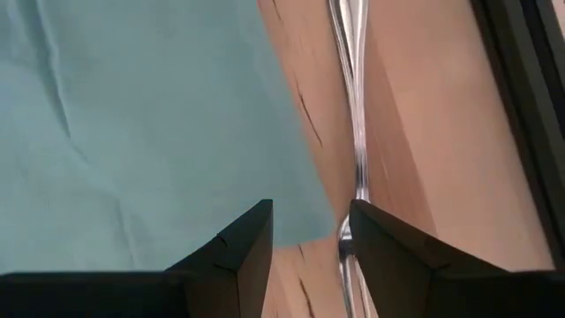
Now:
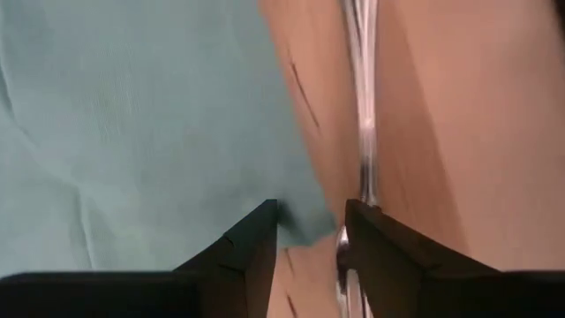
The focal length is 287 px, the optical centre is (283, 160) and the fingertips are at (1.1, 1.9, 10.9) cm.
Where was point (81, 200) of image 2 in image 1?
[122, 206]
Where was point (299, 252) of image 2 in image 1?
[308, 243]
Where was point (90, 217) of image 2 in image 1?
[130, 221]
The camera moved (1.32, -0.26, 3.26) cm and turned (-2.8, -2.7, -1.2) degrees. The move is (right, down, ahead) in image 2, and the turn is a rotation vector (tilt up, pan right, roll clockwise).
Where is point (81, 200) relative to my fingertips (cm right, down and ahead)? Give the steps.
Same point in image 1: (122, 206)
Lens distortion: small
Without the rotation = (122, 206) rotated by (2.8, 2.7, 1.2) degrees = (140, 188)
Shift in x = 140 - 81 = 59 px
Pixels from centre = 140 - 283 = -143 px
Depth = (focal length × move right - pixels from centre × move ahead) / shift = (287 × 1.32 - (-143) × 3.26) / 59 = (378.84 - (-466.18)) / 59 = 845.02 / 59 = 14.3 cm
Right of the camera = (x - centre x) × depth / focal length = (81 - 283) × 14.3 / 287 = -10.1 cm
Down from the camera = (y - centre y) × depth / focal length = (200 - 160) × 14.3 / 287 = 2.0 cm
Offset = (right, down, depth) - fingertips = (-10.1, 2.0, 14.3) - (1.1, 1.9, 10.9) = (-11.2, 0.1, 3.4) cm
Would the fingertips close on that exact spot? no
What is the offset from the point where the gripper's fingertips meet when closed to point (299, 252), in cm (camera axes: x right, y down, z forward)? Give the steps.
Same point in image 1: (308, 243)
Lens distortion: small
Without the rotation = (308, 243) rotated by (2.8, 2.7, 1.2) degrees = (320, 229)
Shift in y = 229 - 252 = -23 px
Pixels from centre = 229 - 160 = 69 px
Depth = (focal length × move down - pixels from centre × move ahead) / shift = (287 × (-0.26) - 69 × 3.26) / (-23) = (-74.62 - 224.94) / (-23) = -299.56 / (-23) = 13.0 cm
Right of the camera = (x - centre x) × depth / focal length = (299 - 283) × 13.0 / 287 = 0.7 cm
Down from the camera = (y - centre y) × depth / focal length = (252 - 160) × 13.0 / 287 = 4.2 cm
Offset = (right, down, depth) - fingertips = (0.7, 4.2, 13.0) - (1.1, 1.9, 10.9) = (-0.4, 2.3, 2.1) cm
Would the fingertips close on that exact spot? no
